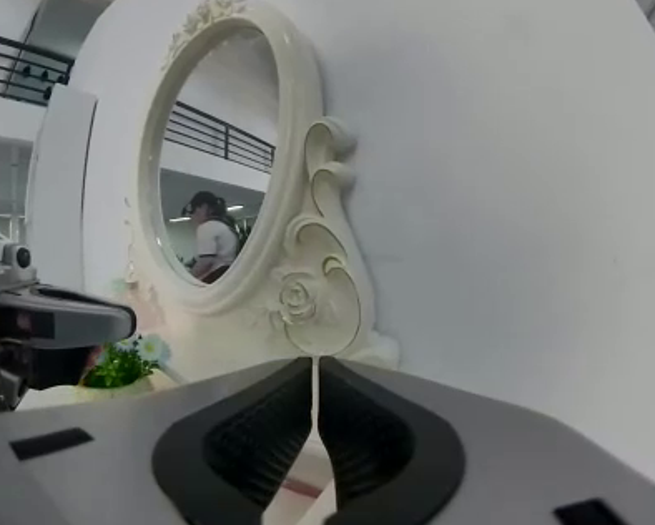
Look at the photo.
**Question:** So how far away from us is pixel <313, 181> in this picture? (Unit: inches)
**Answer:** Pixel <313, 181> sits about 11.9 inches away.

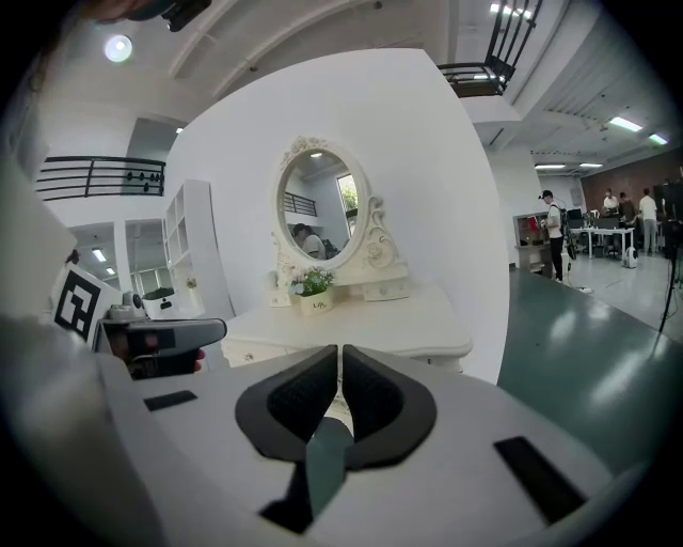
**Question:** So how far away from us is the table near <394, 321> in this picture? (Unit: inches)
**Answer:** The table near <394, 321> sits about 16.7 inches away.

